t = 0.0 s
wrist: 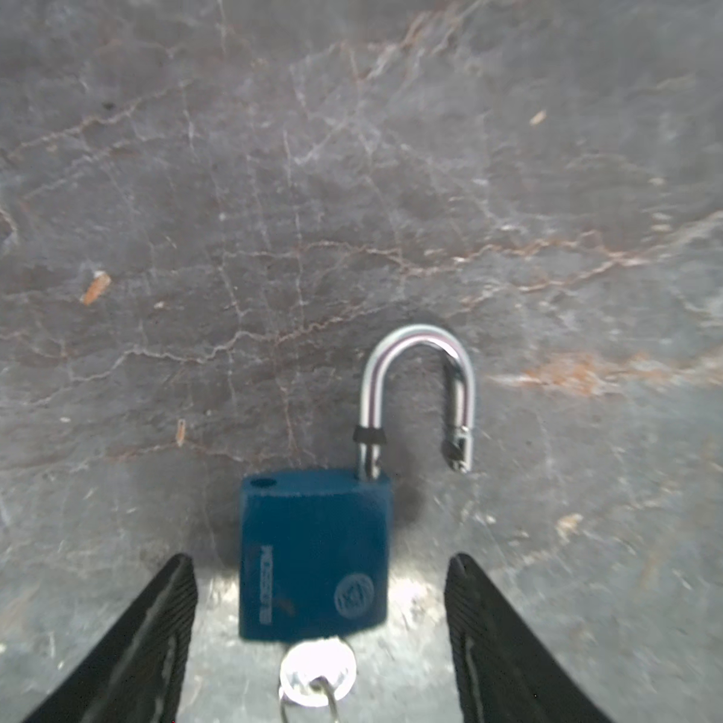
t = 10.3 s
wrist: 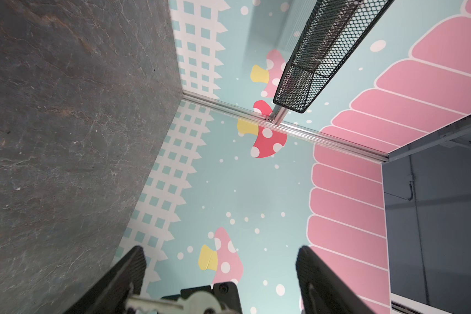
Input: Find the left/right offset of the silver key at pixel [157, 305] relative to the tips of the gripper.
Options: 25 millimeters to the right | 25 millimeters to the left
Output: 25 millimeters to the left
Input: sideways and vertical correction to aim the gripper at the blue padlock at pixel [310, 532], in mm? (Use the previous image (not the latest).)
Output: 1 millimeter to the left, then 10 millimeters up
